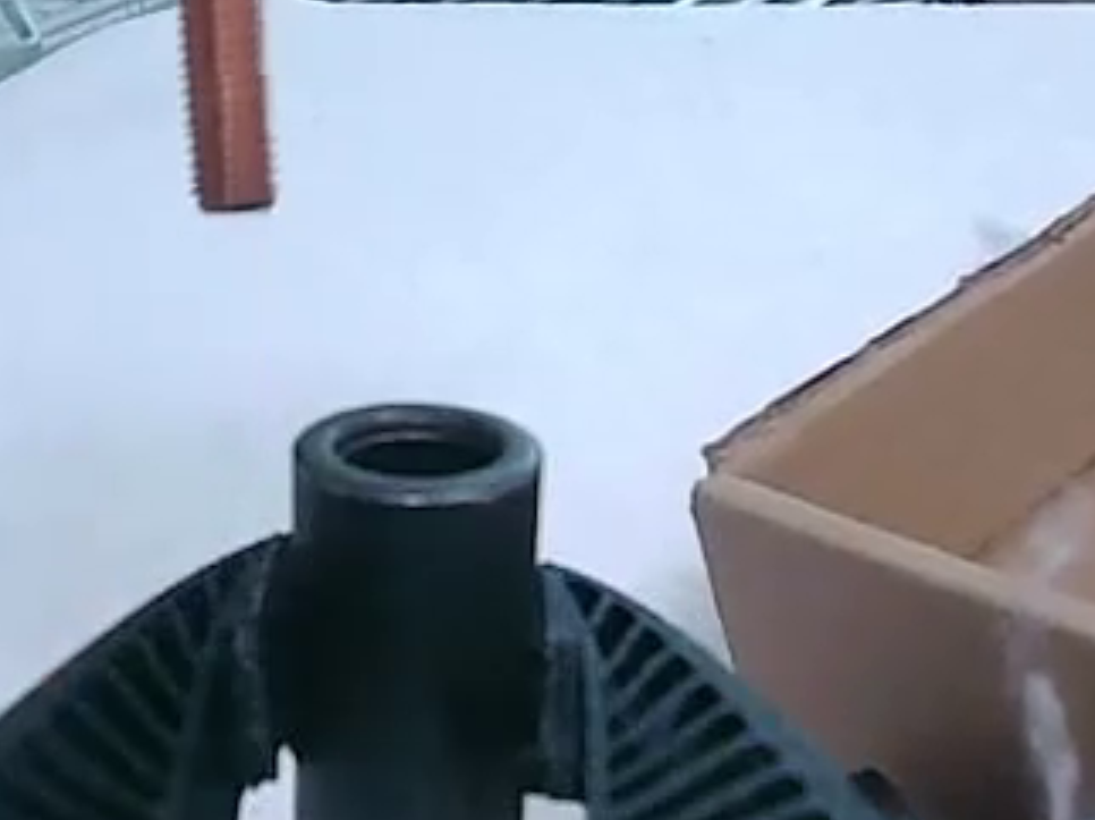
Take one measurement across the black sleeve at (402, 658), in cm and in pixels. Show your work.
Real size ≈ 2.0 cm
Endpoints: (277, 658), (542, 658)
Size in pixels = 542 - 277 = 265 px
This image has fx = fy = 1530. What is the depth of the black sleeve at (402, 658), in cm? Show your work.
Distance from the camera = focal length * real size / size in pixels = 1530 * 2.0 / 265 = 11.5 cm
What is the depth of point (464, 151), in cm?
43.4
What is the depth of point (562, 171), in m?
0.404
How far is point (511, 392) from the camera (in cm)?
30.2
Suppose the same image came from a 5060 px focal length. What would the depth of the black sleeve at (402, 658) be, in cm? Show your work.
Distance from the camera = focal length * real size / size in pixels = 5060 * 2.0 / 265 = 38.2 cm
